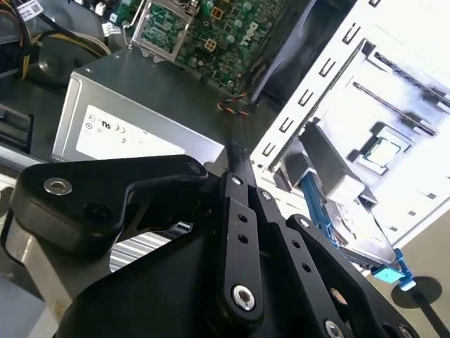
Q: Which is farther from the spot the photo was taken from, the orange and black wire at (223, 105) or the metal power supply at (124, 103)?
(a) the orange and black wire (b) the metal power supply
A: a
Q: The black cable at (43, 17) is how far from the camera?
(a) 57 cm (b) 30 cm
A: b
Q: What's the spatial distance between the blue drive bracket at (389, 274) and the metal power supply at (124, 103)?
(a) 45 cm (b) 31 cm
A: b
